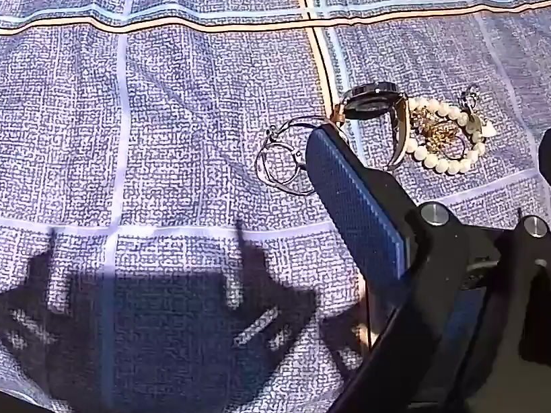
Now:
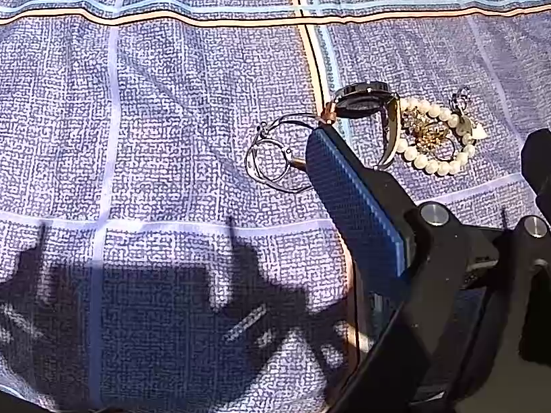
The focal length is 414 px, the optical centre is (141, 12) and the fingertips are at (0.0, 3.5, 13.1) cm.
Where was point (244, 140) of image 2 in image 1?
[254, 144]
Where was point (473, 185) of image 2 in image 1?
[484, 183]
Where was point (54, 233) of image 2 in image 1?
[66, 239]
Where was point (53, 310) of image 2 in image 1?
[66, 316]
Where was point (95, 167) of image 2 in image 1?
[106, 174]
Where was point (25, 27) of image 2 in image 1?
[35, 36]
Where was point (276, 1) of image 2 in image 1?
[283, 4]
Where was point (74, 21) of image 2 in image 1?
[82, 30]
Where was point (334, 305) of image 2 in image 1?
[347, 306]
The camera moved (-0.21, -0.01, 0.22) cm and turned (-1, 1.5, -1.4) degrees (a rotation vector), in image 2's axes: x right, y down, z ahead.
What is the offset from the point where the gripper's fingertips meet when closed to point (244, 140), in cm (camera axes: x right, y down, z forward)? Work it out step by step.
Match in image 1: (254, 144)
Lens distortion: small
Corrected for the turn = (254, 144) rotated by (1, -1.5, 1.4) degrees = (239, 138)
Disparity in x = 239 - 244 = -5 px, too small to triangulate
Depth: about 24.7 cm
Right of the camera: about 6.5 cm
Down from the camera: about 8.1 cm
Offset = (right, down, depth) - fingertips = (6.5, 8.1, 24.7) - (0.0, 3.5, 13.1) = (6.5, 4.6, 11.6) cm
Between the fingers? no
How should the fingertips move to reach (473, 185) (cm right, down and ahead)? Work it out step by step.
Match in image 1: (484, 183)
Lens distortion: too large to triangulate
Depth: about 19.3 cm
Right of the camera: about 22.5 cm
Down from the camera: about 11.7 cm
Offset = (right, down, depth) - fingertips = (22.5, 11.7, 19.3) - (0.0, 3.5, 13.1) = (22.5, 8.2, 6.2) cm
Between the fingers? no
